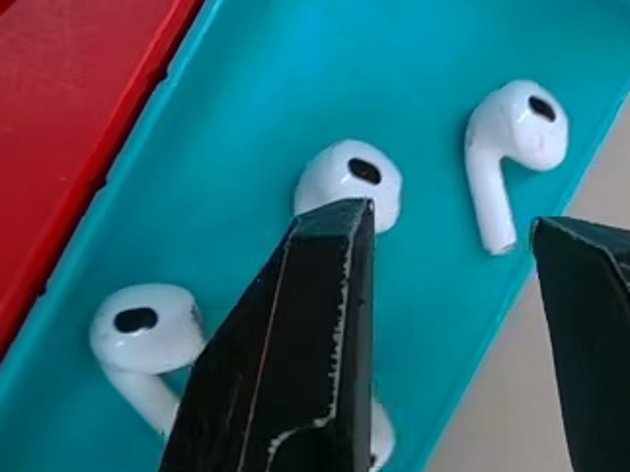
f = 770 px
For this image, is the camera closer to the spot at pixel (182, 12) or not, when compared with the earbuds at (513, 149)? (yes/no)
Yes
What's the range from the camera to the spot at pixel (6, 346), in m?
0.119 meters
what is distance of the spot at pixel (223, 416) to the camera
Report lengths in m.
0.065 meters
